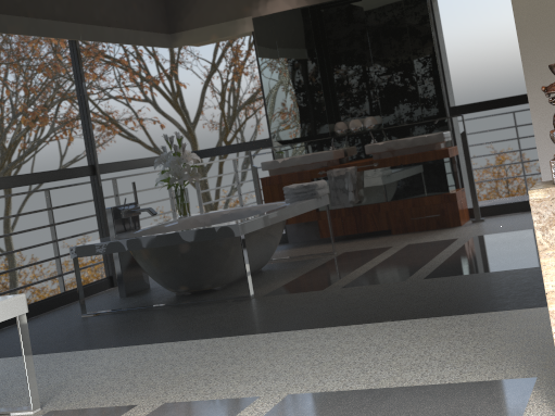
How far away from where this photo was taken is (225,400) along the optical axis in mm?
3867

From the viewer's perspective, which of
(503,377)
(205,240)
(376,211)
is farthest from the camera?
(205,240)

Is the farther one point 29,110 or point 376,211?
point 29,110

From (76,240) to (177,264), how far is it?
2.11 ft

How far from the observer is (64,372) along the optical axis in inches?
197

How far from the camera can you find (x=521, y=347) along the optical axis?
3.91 meters

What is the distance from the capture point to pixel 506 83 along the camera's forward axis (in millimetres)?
4537

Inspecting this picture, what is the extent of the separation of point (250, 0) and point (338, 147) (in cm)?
90

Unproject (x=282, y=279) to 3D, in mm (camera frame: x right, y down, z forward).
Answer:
(28, 370, 5060)

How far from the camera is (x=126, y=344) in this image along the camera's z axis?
17.9 feet

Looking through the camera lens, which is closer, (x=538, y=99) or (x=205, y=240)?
(x=538, y=99)

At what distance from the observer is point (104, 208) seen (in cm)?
539

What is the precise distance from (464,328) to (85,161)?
231 centimetres

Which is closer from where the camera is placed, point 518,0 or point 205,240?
point 518,0

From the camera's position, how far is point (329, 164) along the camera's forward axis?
193 inches

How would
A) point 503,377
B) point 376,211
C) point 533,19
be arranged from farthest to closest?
point 376,211, point 533,19, point 503,377

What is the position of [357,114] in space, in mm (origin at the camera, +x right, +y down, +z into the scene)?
(404, -469, 4815)

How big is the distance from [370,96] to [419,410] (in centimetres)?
193

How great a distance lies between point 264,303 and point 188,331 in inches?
18.9

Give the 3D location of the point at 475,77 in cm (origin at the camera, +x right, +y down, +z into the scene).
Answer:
(95, -63, 459)

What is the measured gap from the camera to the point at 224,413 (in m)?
3.67

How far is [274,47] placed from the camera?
4.93m

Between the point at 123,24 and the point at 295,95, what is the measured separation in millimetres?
1081
